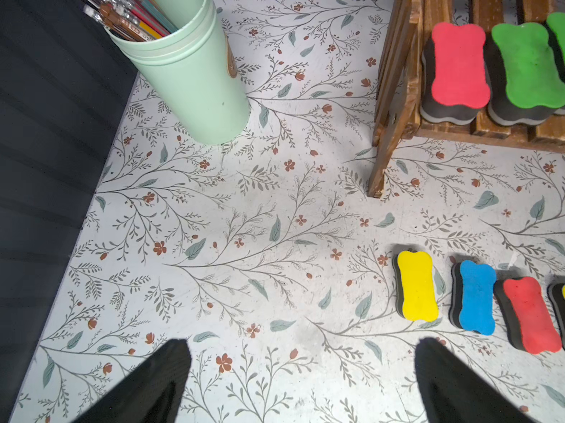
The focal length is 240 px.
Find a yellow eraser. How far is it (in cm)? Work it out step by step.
Position in the image: (419, 307)
Edge pixels: (401, 288), (433, 284)
Size in pixels = sqrt((433 - 401)**2 + (288 - 284)**2) = 32 px
Physical size ~ 3.5 cm
Depth = focal length * physical size / size in pixels = 240 * 3.5 / 32 = 26.2 cm
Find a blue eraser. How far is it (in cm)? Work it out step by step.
Position in the image: (478, 274)
Edge pixels: (462, 297), (492, 298)
Size in pixels = sqrt((492 - 462)**2 + (298 - 297)**2) = 30 px
Physical size ~ 3.2 cm
Depth = focal length * physical size / size in pixels = 240 * 3.2 / 30 = 25.6 cm
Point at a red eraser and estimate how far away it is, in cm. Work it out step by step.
Position in the image: (459, 85)
Edge pixels: (435, 65), (484, 65)
Size in pixels = 484 - 435 = 49 px
Physical size ~ 3.3 cm
Depth = focal length * physical size / size in pixels = 240 * 3.3 / 49 = 16.2 cm
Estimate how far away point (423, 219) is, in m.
0.31
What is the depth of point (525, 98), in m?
0.16
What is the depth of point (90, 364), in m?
0.29
